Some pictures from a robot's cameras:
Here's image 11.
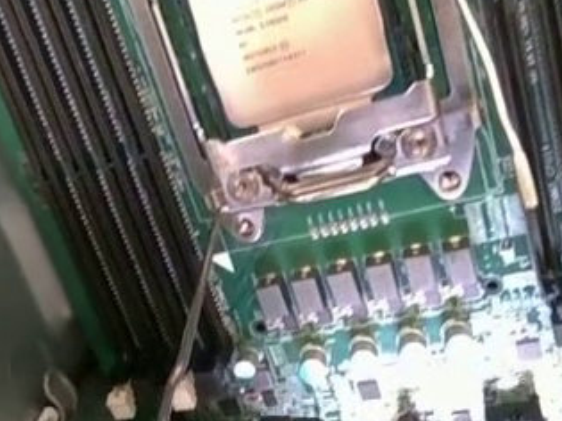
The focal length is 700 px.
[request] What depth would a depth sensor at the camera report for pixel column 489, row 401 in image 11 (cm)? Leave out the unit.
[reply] 20.4
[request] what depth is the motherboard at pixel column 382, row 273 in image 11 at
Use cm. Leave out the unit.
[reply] 18.8
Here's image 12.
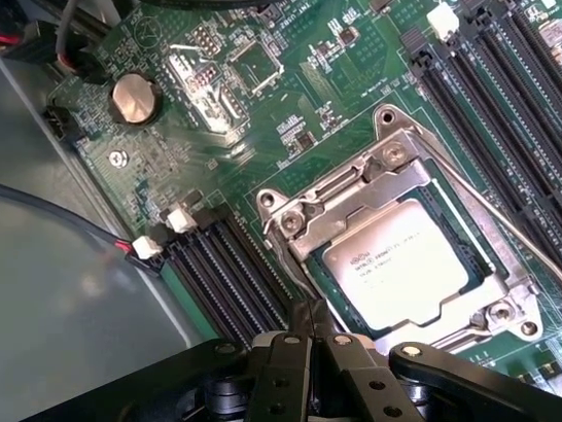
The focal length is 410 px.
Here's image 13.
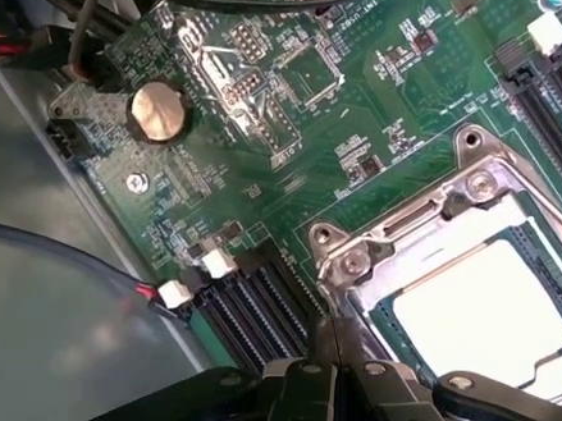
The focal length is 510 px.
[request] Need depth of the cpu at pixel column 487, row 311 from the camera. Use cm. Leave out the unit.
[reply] 15.3
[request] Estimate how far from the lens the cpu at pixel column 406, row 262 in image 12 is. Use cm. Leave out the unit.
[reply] 15.1
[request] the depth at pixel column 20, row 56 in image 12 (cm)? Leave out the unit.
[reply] 15.1
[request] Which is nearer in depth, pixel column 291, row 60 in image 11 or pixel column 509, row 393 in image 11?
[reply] pixel column 291, row 60 in image 11
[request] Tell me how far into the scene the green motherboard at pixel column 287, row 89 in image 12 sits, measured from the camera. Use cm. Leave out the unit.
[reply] 15.7
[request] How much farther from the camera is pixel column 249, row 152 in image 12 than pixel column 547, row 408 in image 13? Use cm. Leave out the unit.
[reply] 7.2
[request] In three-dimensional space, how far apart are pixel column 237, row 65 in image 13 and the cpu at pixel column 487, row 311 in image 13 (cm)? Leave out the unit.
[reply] 11.2
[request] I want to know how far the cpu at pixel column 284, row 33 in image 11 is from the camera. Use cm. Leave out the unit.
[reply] 16.9
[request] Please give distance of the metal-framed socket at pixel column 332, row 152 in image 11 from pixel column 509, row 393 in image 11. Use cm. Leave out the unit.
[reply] 8.8
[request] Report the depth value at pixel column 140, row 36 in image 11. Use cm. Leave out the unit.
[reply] 18.3
